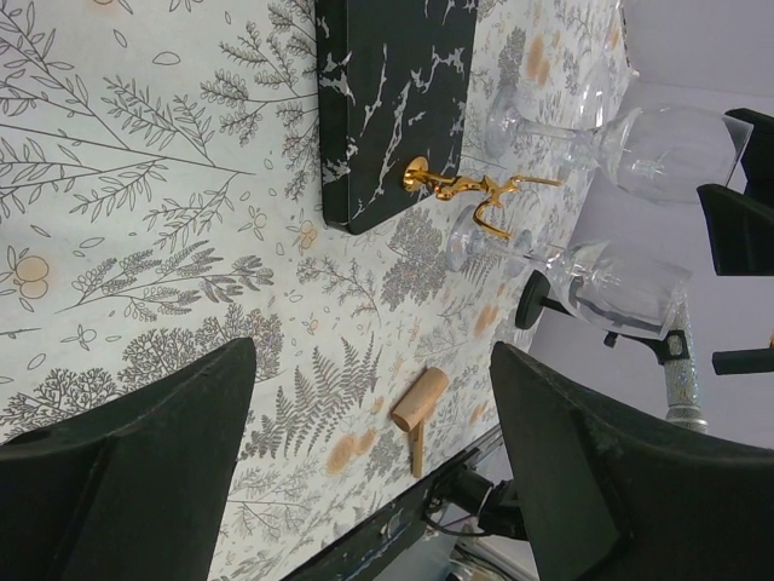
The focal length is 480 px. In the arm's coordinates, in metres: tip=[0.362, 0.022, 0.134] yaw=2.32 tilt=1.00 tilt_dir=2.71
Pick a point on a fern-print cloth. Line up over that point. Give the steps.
Fern-print cloth: pixel (165, 235)
Spot straight below the gripper: (156, 255)
Offset right in the picture ≈ 0.007 m
Offset up in the picture ≈ 0.007 m
Picture right, in the arm's axes = (cos(yaw), sin(yaw)) = (cos(2.32), sin(2.32)) = (-0.681, 0.732)
Picture up, in the arm's axes = (-sin(yaw), cos(yaw)) = (-0.732, -0.681)
Move = offset right · picture right + offset up · picture up = 0.007 · (-0.681, 0.732) + 0.007 · (-0.732, -0.681) = (-0.010, 0.000) m
New position = tip + move = (0.362, 0.022) + (-0.010, 0.000) = (0.352, 0.022) m
Distance to move = √((-0.010)² + 0.000²) = 0.010 m
Lined up before the move (within 0.02 m)? 0.010 < 0.02, so yes
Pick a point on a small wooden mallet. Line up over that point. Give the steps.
Small wooden mallet: pixel (413, 410)
Spot straight below the gripper: (156, 255)
Offset right in the picture ≈ 0.207 m
Offset up in the picture ≈ -0.254 m
Picture right, in the arm's axes = (cos(yaw), sin(yaw)) = (cos(2.32), sin(2.32)) = (-0.681, 0.732)
Picture up, in the arm's axes = (-sin(yaw), cos(yaw)) = (-0.732, -0.681)
Move = offset right · picture right + offset up · picture up = 0.207 · (-0.681, 0.732) + (-0.254) · (-0.732, -0.681) = (0.045, 0.324) m
New position = tip + move = (0.362, 0.022) + (0.045, 0.324) = (0.407, 0.346) m
Distance to move = √(0.045² + 0.324²) = 0.327 m
Lined up before the move (within 0.02 m)? 0.327 ≥ 0.02, so no
